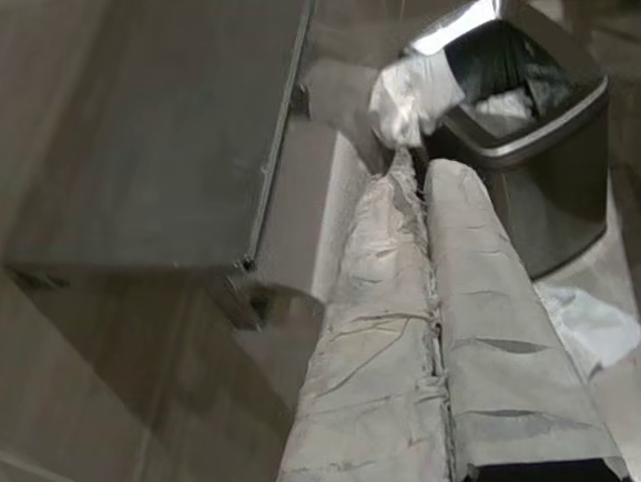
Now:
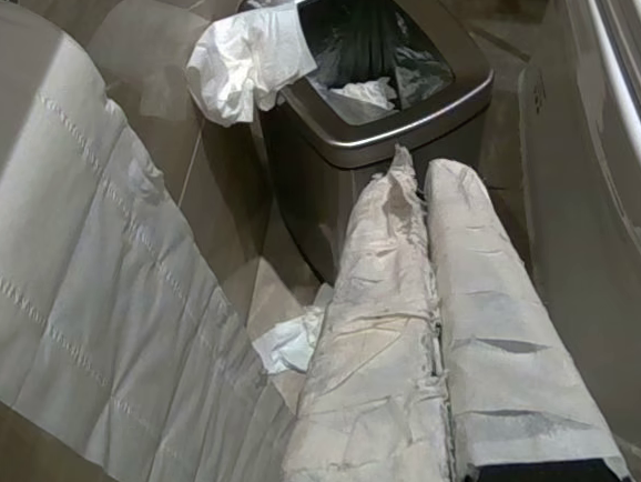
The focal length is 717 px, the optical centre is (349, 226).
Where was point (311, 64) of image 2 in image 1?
[460, 95]
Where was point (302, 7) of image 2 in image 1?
[447, 48]
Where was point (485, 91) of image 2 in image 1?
[603, 94]
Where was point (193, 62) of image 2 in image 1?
[373, 107]
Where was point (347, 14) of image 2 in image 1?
[484, 45]
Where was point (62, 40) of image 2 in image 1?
[337, 134]
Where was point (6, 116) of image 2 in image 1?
[319, 178]
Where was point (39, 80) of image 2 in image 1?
[330, 157]
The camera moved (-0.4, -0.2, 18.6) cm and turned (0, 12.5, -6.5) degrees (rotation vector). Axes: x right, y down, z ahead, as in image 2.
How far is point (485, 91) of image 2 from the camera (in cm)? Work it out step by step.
Same point in image 1: (603, 94)
Lens distortion: small
Corrected for the turn = (603, 94) rotated by (0, -12.5, 6.5) degrees = (450, 120)
Disparity in x = 450 - 485 = -35 px
Pixels from centre = 450 - 349 = 101 px
Depth = (focal length * move right - pixels from centre * move ahead) / disparity = (717 * (-0.4) - 101 * 18.6) / (-35) = (-286.8 - 1878.6) / (-35) = -2165.4 / (-35) = 61.9 cm
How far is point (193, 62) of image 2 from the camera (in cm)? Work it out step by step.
Same point in image 1: (373, 107)
Lens distortion: small
Corrected for the turn = (373, 107) rotated by (0, -12.5, 6.5) degrees = (229, 100)
Disparity in y = 100 - 62 = 38 px
Pixels from centre = 100 - 226 = -126 px
Depth = (focal length * move down - pixels from centre * move ahead) / disparity = (717 * (-0.2) - (-126) * 18.6) / 38 = (-143.4 - (-2343.6)) / 38 = 2200.2 / 38 = 57.9 cm
